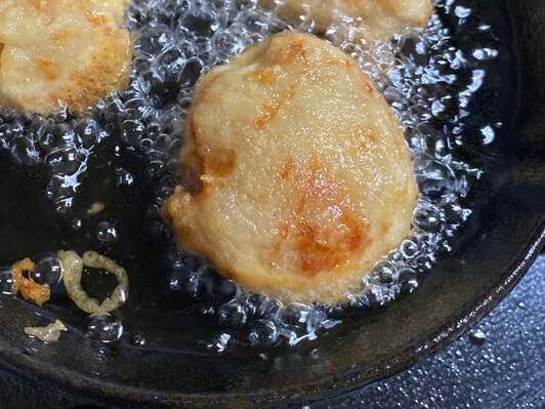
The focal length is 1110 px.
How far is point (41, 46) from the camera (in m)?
0.315
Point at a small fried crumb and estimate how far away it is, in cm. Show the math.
Pixel: (29, 283)
Opposite edges: (15, 262), (42, 303)
Span in the image = √((42 - 15)² + (303 - 262)²) = 49 px
True span ≈ 1.3 cm
Distance = focal length · true span / span in the image = 1110 · 1.3 / 49 = 29.4 cm
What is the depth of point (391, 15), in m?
0.327
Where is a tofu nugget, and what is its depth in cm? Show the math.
Pixel: (293, 172)
Opposite edges: (275, 37), (311, 301)
Span in the image = √((311 - 275)² + (301 - 37)²) = 266 px
True span ≈ 7.0 cm
Distance = focal length · true span / span in the image = 1110 · 7.0 / 266 = 29.2 cm
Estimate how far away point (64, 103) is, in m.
0.320
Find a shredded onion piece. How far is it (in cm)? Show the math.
Pixel: (76, 280)
Opposite edges: (58, 255), (122, 302)
Span in the image = √((122 - 58)² + (302 - 255)²) = 79 px
True span ≈ 2.1 cm
Distance = focal length · true span / span in the image = 1110 · 2.1 / 79 = 29.5 cm
